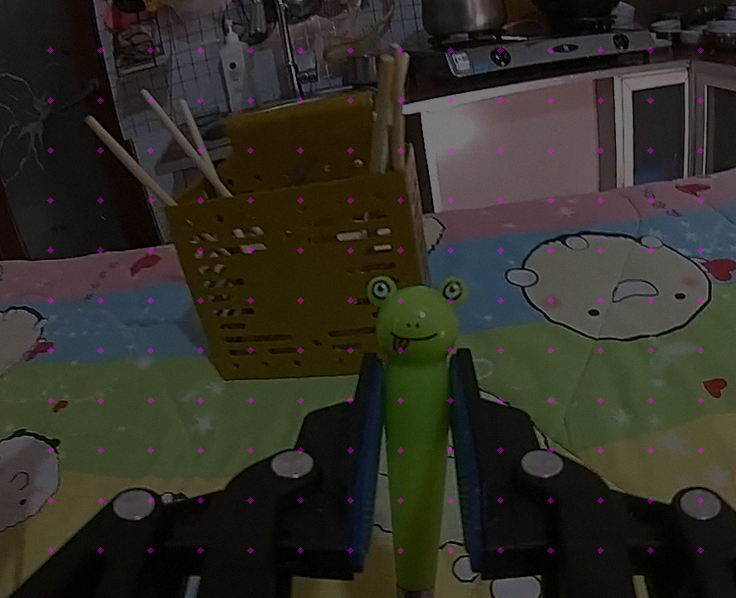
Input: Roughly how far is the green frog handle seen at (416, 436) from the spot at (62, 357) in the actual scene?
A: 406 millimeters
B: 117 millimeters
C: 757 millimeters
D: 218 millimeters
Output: A: 406 millimeters
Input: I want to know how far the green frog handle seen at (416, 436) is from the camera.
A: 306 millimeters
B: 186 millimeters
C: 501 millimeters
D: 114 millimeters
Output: D: 114 millimeters
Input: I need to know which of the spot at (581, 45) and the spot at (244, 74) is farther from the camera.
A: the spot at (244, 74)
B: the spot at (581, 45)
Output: A: the spot at (244, 74)
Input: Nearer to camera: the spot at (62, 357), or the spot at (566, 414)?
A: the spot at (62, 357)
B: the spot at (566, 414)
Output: B: the spot at (566, 414)
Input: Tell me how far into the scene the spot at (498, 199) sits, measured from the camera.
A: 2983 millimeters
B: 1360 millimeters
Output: B: 1360 millimeters
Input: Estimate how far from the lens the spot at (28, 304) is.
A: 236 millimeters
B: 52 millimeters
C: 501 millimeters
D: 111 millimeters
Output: C: 501 millimeters
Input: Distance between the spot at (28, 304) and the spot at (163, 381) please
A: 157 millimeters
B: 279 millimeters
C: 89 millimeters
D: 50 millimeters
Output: B: 279 millimeters
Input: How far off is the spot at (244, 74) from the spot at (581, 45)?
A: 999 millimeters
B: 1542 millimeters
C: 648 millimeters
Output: A: 999 millimeters
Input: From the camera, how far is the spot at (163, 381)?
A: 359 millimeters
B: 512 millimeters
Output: A: 359 millimeters
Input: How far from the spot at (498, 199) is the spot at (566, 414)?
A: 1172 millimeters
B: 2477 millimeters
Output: A: 1172 millimeters
